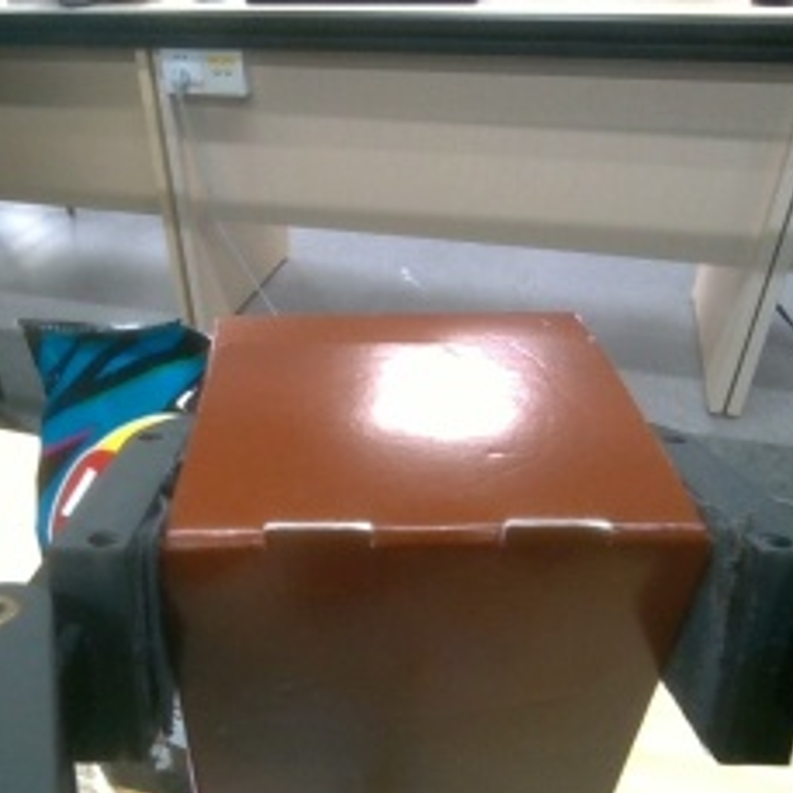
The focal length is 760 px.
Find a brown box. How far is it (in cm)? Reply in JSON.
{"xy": [438, 545], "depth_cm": 7.4}
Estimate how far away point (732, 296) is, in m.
1.486
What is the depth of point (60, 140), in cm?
158.8
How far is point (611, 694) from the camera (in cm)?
8.7
